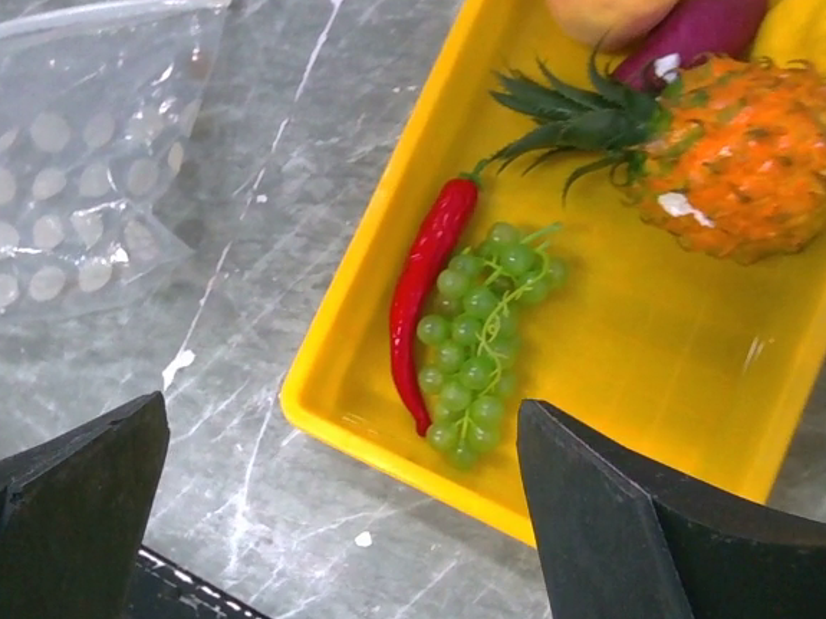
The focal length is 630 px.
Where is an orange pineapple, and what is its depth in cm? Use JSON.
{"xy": [733, 154], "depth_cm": 29.3}
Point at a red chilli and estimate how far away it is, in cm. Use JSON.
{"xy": [433, 247], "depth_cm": 38.2}
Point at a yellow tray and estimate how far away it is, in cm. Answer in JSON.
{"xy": [678, 341], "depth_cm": 37.0}
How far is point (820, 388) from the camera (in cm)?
35.3
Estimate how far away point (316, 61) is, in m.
0.454
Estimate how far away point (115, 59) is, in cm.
49.3
